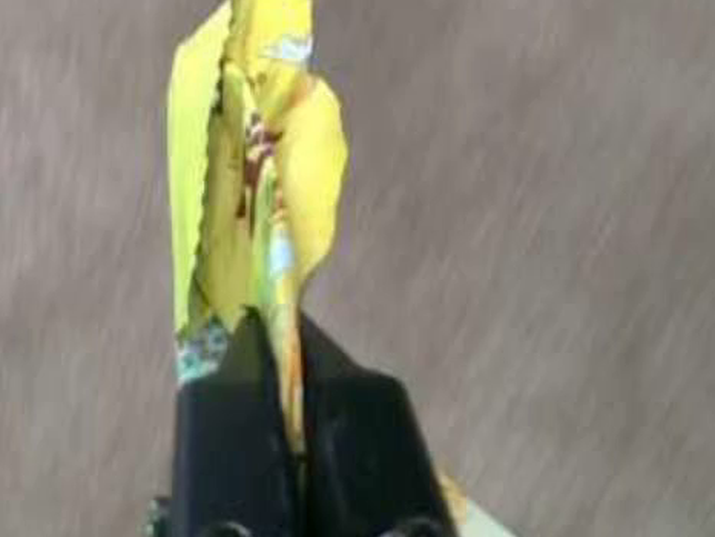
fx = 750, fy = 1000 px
Which lies at the greater depth: the surface at (269, 105) or the surface at (611, 522)?
the surface at (611, 522)
Would the surface at (276, 149) be farther from the viewpoint than the surface at (395, 355)?
nope
camera to the surface at (244, 261) longer than camera to the surface at (215, 401)?
yep
what depth is the surface at (293, 140) at
No need to be exact.
14 centimeters
Estimate the true distance between the surface at (269, 105) and the surface at (244, 261). No need to be exact.
2 centimeters
